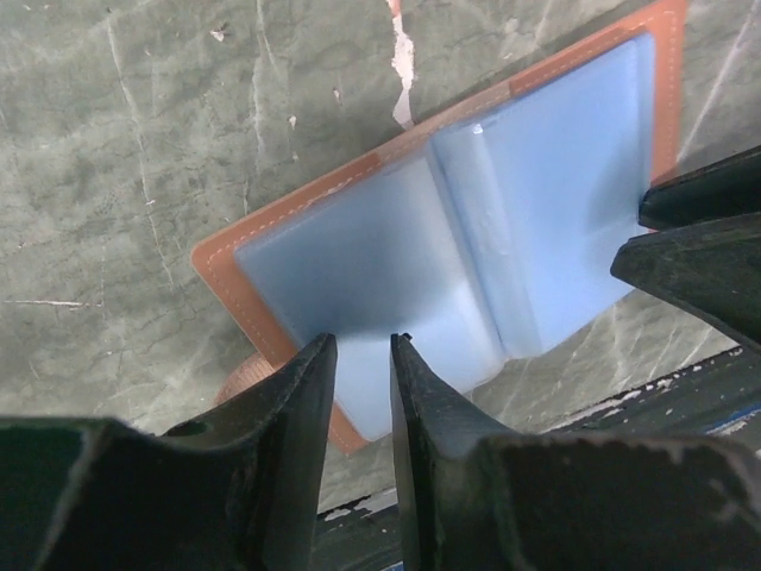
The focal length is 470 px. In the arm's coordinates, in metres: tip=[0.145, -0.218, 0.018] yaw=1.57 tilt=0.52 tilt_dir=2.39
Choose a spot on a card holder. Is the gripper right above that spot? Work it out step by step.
Card holder: at (471, 234)
Spot straight below the gripper: (375, 335)
Offset right in the picture ≈ 0.034 m
Offset up in the picture ≈ 0.030 m
Picture right, in the arm's axes = (cos(yaw), sin(yaw)) = (cos(1.57), sin(1.57)) = (0.001, 1.000)
Picture up, in the arm's axes = (-sin(yaw), cos(yaw)) = (-1.000, 0.001)
Move = offset right × picture right + offset up × picture up = 0.034 × (0.001, 1.000) + 0.030 × (-1.000, 0.001) = (-0.030, 0.034) m
Target = tip + move = (0.145, -0.218) + (-0.030, 0.034) = (0.115, -0.184) m
Length of the move = √((-0.030)² + 0.034²) = 0.045 m
Lined up (within 0.02 m)? 0.045 ≥ 0.02, so no
